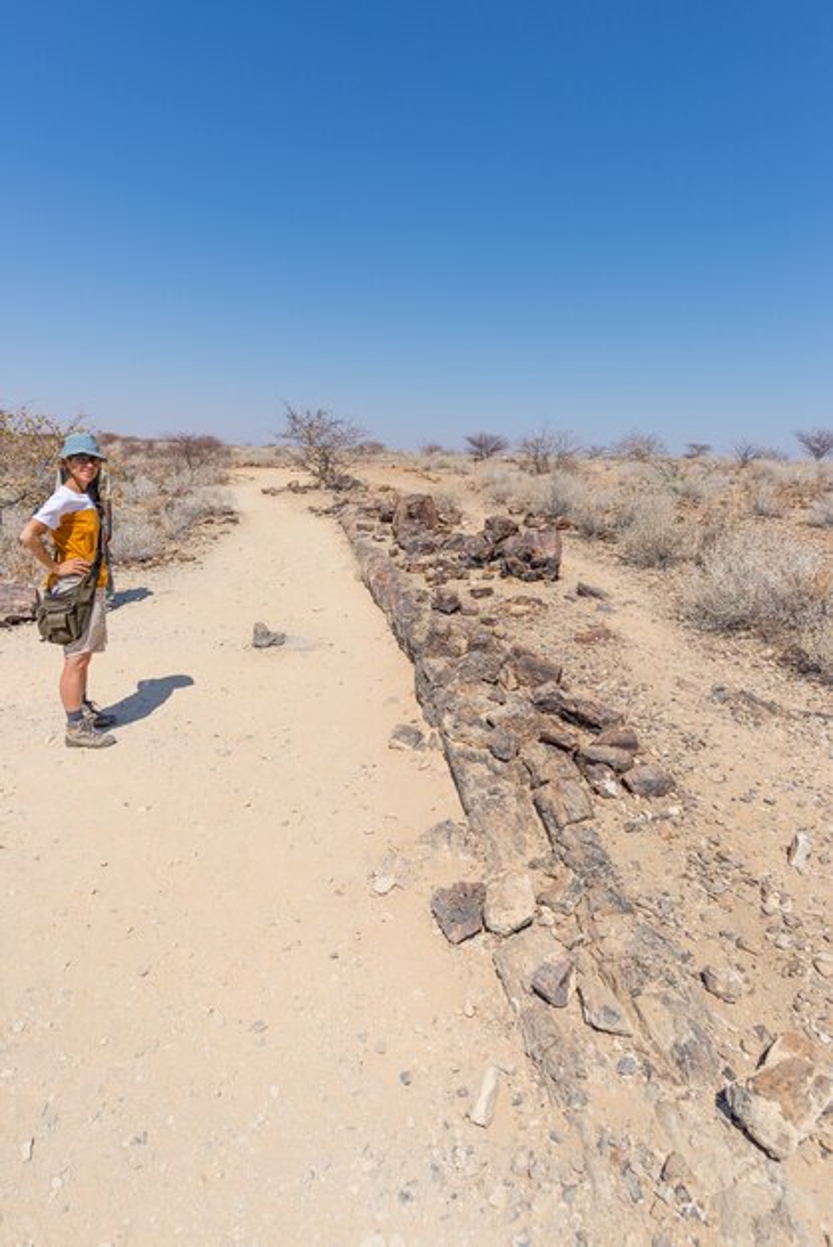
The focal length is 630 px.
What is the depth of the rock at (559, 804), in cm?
322.5
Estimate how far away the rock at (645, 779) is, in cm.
340.6
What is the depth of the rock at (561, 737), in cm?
376.4
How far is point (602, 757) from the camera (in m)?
3.557
